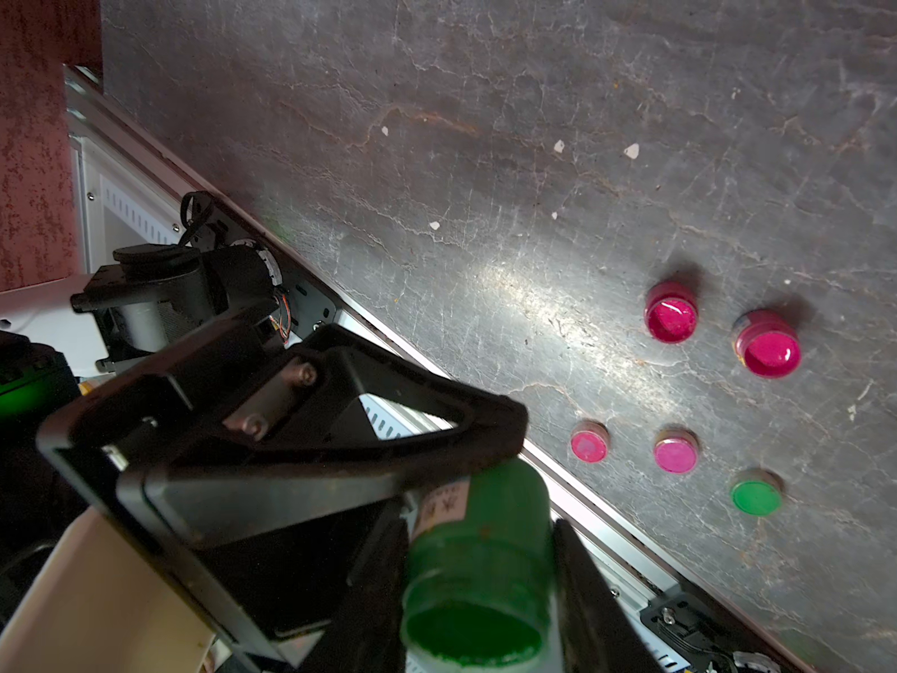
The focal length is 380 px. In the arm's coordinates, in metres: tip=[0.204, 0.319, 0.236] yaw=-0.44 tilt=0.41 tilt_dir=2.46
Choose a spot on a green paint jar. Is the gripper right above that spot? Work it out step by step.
Green paint jar: pixel (476, 577)
Where the gripper would land: (485, 544)
Error right in the picture ~ 0.006 m, after correcting for the viewing angle (in raw pixels, the point is left of the landing spot)
Error up in the picture ~ 0.014 m, after correcting for the viewing angle (in raw pixels, the point is below the landing spot)
Picture right, in the arm's axes = (cos(yaw), sin(yaw)) = (cos(-0.44), sin(-0.44)) = (0.905, -0.426)
Picture up, in the arm's axes = (-sin(yaw), cos(yaw)) = (0.426, 0.905)
Move = error right * picture right + error up * picture up = 0.006 * (0.905, -0.426) + 0.014 * (0.426, 0.905) = (0.011, 0.010) m
New position = tip + move = (0.204, 0.319) + (0.011, 0.010) = (0.215, 0.329) m
Length of the move = sqrt(0.011**2 + 0.010**2) = 0.015 m
Lined up (within 0.02 m)? 0.015 < 0.02, so yes
